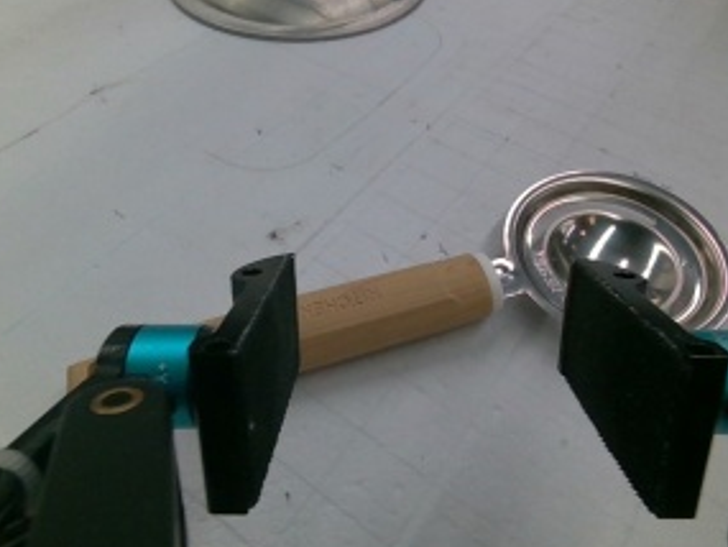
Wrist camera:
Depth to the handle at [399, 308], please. Its depth is about 15.9 cm.
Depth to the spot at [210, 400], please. Its depth is about 7.3 cm.
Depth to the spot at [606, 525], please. Its depth is about 13.9 cm.
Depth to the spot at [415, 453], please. Its depth is about 15.0 cm.
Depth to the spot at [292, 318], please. Its depth is about 10.7 cm.
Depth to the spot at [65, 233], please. Its depth is about 19.3 cm.
